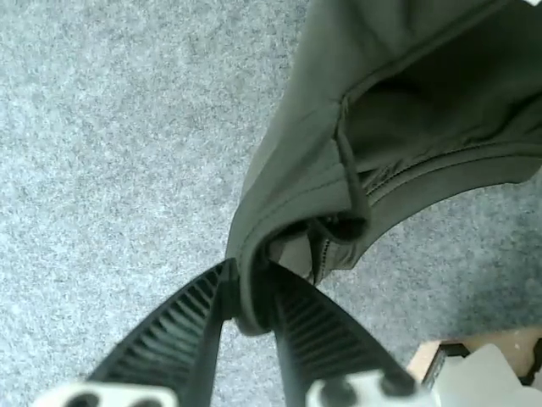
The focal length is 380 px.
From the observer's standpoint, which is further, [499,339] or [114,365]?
[499,339]

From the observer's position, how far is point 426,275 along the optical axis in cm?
23.1

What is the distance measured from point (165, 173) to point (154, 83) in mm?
61

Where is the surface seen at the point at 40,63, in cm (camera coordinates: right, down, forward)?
(-16.8, -10.3, 28.1)

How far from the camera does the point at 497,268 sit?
8.76 inches

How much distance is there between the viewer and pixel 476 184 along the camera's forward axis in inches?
8.17

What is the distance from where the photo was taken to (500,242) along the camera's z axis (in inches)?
8.68

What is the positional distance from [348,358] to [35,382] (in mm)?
353

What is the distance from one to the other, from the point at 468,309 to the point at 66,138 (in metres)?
0.30

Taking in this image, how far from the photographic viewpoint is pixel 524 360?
0.749 feet

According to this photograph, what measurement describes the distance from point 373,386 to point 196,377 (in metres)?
0.04

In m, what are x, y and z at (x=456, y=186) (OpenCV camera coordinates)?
(0.100, -0.010, 0.206)

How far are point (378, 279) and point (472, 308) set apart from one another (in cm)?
5.6

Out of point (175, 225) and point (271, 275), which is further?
point (175, 225)

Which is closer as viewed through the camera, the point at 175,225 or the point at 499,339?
the point at 499,339

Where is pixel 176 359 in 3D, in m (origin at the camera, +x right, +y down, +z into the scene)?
(-0.021, 0.035, 0.086)

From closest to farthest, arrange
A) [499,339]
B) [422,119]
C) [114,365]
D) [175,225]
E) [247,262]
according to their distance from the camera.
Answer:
[114,365], [247,262], [422,119], [499,339], [175,225]

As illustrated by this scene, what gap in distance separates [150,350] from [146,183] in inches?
7.91

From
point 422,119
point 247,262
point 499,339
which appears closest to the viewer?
point 247,262

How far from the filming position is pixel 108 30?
0.862 feet

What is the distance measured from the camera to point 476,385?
0.748 feet

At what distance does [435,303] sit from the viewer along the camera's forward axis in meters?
0.23

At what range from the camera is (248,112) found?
0.25 m
